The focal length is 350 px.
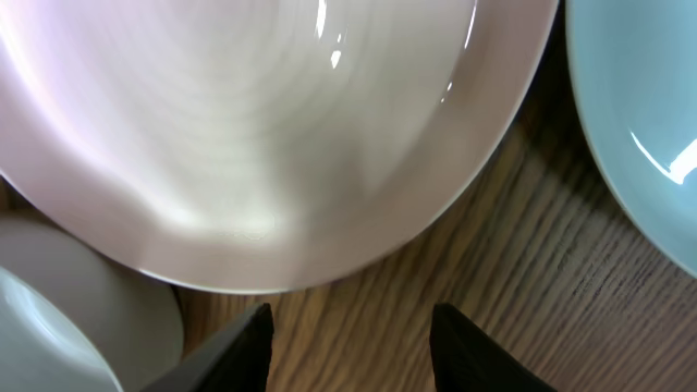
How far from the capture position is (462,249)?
12.1 centimetres

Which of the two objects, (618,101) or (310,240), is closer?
(618,101)

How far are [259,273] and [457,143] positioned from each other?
0.078 meters

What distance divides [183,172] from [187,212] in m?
0.016

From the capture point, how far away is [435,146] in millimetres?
110

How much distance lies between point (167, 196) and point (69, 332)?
11.0 centimetres

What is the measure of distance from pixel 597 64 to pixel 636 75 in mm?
13

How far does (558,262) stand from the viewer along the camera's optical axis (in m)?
0.116

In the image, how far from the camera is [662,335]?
118 mm

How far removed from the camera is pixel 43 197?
0.410ft

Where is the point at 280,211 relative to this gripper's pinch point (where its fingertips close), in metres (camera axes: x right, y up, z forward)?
(-0.024, 0.029, 0.035)

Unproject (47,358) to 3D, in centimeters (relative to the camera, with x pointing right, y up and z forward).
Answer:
(-15.3, -8.5, 18.0)

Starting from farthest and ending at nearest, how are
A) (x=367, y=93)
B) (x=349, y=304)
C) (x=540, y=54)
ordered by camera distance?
1. (x=349, y=304)
2. (x=367, y=93)
3. (x=540, y=54)

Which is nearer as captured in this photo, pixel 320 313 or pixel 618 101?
pixel 618 101

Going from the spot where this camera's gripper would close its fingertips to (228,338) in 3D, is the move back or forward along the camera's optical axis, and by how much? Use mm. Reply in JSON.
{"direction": "back", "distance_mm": 23}

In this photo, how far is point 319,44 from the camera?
4.19 inches

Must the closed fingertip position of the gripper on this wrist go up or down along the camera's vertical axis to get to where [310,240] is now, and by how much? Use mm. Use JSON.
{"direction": "up", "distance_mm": 19}

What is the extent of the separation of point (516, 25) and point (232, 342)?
4.02 inches

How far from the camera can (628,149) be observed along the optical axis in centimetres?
9.8

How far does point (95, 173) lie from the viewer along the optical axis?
13.5cm

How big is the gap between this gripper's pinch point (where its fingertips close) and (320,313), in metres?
0.050

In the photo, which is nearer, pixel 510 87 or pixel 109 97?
pixel 510 87

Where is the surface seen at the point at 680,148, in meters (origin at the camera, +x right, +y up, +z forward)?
(0.092, 0.013, 0.096)

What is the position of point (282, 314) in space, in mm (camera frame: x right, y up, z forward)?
(-26, -50, 147)

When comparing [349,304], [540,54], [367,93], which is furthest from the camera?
[349,304]

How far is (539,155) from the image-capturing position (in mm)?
105

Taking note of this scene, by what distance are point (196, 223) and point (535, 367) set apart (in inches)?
5.51
